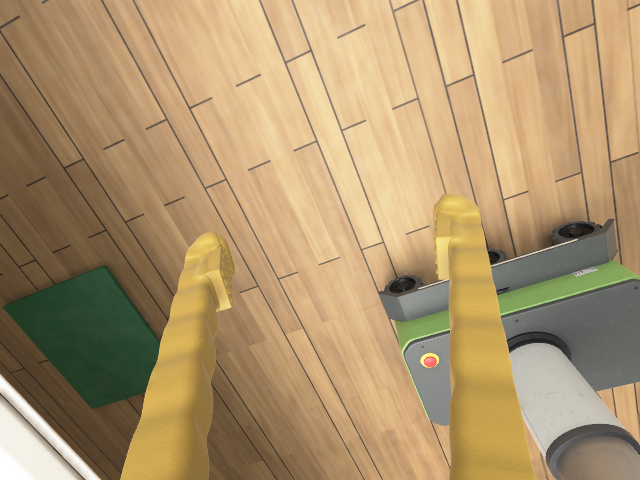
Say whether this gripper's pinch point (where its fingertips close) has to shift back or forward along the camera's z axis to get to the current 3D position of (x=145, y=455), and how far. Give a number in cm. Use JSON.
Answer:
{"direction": "back", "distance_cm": 10.5}

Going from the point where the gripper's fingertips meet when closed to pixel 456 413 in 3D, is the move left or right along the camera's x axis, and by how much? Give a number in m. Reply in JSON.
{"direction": "right", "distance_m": 0.020}

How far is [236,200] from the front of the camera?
1.039 metres

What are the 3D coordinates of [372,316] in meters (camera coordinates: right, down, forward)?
(0.172, 0.251, 1.175)

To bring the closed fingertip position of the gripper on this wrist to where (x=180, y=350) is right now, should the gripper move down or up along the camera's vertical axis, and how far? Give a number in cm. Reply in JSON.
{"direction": "down", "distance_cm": 3.2}

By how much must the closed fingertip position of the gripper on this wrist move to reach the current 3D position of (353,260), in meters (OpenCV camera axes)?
(0.098, 0.065, 0.925)

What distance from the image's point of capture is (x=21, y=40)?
2.948 feet

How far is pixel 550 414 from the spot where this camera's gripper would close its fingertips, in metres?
0.799

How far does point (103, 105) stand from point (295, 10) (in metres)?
0.560

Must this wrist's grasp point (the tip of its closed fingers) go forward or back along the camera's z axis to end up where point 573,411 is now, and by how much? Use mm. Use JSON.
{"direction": "forward", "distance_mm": 526}

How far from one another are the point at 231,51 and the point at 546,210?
0.948m

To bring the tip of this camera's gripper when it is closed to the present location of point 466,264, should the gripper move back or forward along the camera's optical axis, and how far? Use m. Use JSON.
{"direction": "back", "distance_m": 0.062}

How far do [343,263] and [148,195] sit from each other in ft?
2.004

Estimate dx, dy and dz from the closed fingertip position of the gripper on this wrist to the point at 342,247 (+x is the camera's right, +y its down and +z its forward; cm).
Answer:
(6.3, 2.4, 90.9)

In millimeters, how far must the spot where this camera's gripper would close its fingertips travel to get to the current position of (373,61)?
842

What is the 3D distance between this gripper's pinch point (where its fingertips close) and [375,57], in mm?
844

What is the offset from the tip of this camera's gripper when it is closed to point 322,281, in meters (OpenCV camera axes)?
(0.003, 0.133, 0.959)

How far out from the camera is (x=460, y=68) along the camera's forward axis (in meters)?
0.879

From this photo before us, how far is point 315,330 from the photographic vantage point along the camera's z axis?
3.962 feet

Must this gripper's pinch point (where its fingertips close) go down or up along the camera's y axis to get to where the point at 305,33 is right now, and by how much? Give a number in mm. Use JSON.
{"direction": "up", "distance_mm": 497}
